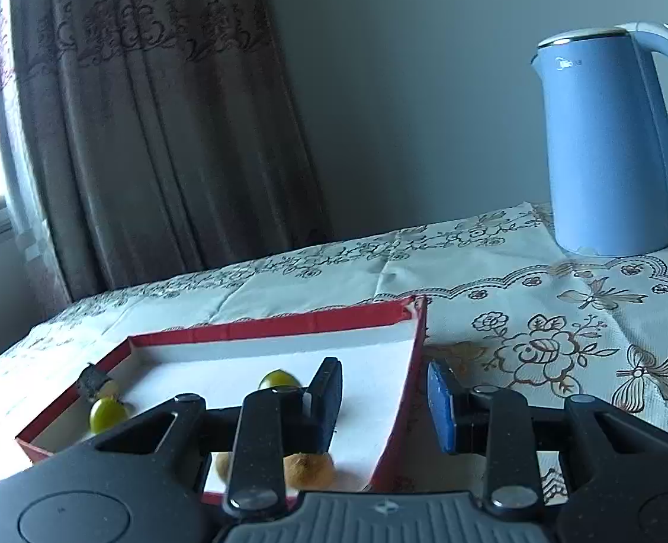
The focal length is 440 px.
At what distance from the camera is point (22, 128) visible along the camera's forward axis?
750mm

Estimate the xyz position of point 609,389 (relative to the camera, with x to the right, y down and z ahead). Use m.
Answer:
(0.162, 0.072, 0.221)

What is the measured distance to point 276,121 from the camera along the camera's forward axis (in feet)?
4.434

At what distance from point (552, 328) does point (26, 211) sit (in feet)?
3.414

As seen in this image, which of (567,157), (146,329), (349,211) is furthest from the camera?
(349,211)

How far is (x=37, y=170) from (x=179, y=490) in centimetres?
98.9

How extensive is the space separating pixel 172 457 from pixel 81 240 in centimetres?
97.6

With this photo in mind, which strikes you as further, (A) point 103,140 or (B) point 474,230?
(A) point 103,140

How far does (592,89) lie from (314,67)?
3.511ft

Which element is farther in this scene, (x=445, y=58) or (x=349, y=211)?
(x=349, y=211)

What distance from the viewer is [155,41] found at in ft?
3.122

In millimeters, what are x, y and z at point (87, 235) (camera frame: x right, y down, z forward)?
(-558, -76, 888)

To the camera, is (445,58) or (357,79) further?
(357,79)

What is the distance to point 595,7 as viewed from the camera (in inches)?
29.61

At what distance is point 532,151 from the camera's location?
1013 millimetres

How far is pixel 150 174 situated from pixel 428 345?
2.903ft

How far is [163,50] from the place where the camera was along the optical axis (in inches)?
38.26

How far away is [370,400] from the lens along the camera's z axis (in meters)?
0.287

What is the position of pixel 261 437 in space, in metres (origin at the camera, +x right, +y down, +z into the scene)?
(-0.014, 0.030, 0.077)

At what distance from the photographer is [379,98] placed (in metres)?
1.187

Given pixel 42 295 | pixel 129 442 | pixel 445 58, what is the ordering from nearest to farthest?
1. pixel 129 442
2. pixel 42 295
3. pixel 445 58

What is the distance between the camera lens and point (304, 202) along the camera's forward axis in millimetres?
1439

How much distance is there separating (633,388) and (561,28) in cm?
98.1
